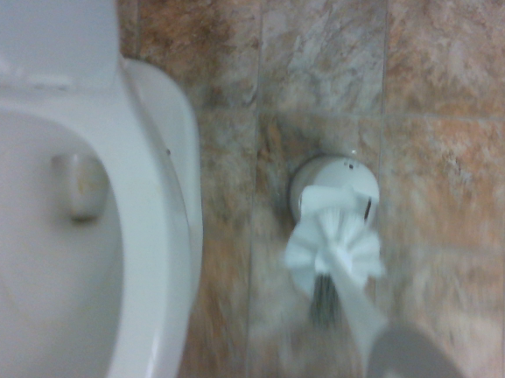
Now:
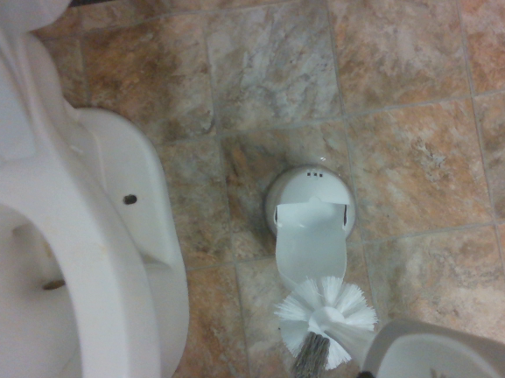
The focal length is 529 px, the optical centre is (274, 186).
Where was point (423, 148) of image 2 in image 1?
[453, 161]
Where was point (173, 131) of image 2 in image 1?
[215, 98]
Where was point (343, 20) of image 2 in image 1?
[400, 24]
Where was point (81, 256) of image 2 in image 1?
[132, 193]
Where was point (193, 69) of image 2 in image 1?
[245, 42]
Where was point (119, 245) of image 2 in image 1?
[167, 190]
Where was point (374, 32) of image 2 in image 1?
[427, 41]
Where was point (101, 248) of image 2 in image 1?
[152, 188]
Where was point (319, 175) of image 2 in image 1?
[355, 166]
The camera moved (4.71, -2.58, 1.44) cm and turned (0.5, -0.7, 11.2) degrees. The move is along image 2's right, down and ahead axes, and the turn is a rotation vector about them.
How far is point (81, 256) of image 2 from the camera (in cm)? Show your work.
Match in image 1: (132, 193)
Lens distortion: small
With the camera's turn undone = (132, 193) rotated by (-0.5, 0.7, -11.2) degrees = (143, 224)
Shift in x = 143 - 81 = 62 px
Pixels from centre = 143 - 274 = -131 px
Depth = (focal length * move right - pixels from centre * move ahead) / shift = (529 * 4.71 - (-131) * 1.44) / 62 = (2491.59 - (-188.64)) / 62 = 2680.23 / 62 = 43.2 cm
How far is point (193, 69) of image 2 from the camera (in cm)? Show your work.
Match in image 1: (245, 42)
Lens distortion: small
With the camera's turn undone = (245, 42) rotated by (-0.5, 0.7, -11.2) degrees = (225, 55)
Shift in x = 225 - 193 = 32 px
Pixels from centre = 225 - 274 = -49 px
Depth = (focal length * move right - pixels from centre * move ahead) / shift = (529 * 4.71 - (-49) * 1.44) / 32 = (2491.59 - (-70.56)) / 32 = 2562.15 / 32 = 80.1 cm
